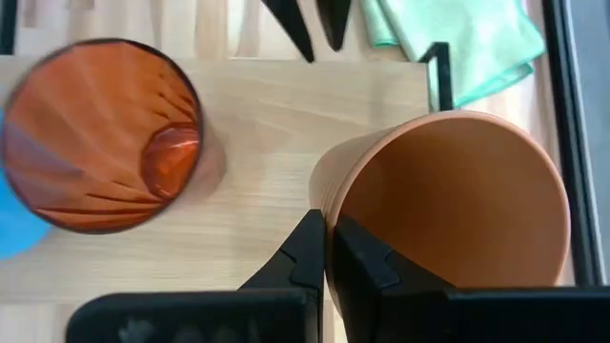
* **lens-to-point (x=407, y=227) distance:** 17 centimeters
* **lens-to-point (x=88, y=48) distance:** 14 centimeters
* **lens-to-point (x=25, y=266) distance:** 24 centimeters
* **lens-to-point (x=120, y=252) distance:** 24 centimeters
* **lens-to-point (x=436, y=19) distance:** 42 centimeters
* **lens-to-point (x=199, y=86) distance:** 26 centimeters
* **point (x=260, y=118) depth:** 26 centimeters
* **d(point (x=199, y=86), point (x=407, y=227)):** 20 centimeters
